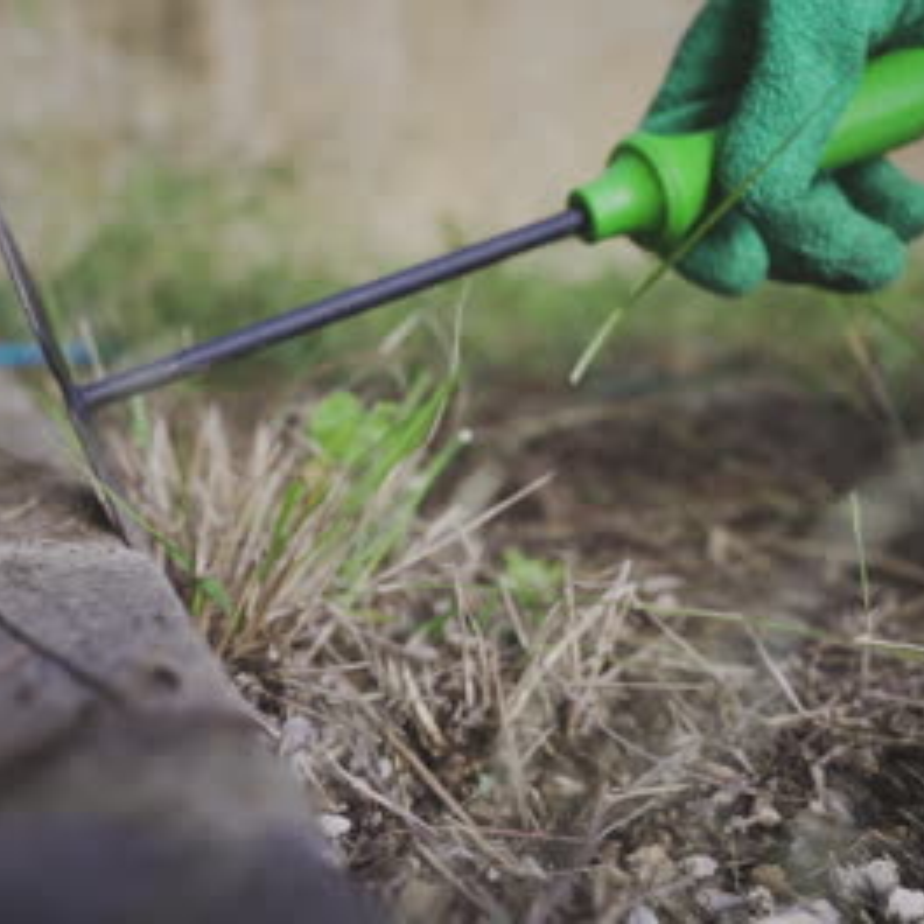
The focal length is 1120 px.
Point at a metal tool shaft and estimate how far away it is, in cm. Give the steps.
Position in the image: (330, 309)
Endpoints: (78, 400), (582, 218)
Size in the image = sqrt((582 - 78)^2 + (400 - 218)^2) = 536 px
Actual size: about 14.2 cm
Depth = focal length * actual size / size in the image = 1120 * 14.2 / 536 = 29.7 cm
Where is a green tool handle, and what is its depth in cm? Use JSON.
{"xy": [866, 131], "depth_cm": 30.8}
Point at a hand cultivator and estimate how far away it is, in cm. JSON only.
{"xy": [589, 215], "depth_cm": 29.7}
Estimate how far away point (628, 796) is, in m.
0.246
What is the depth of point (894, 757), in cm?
26.2
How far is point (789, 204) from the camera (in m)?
0.300
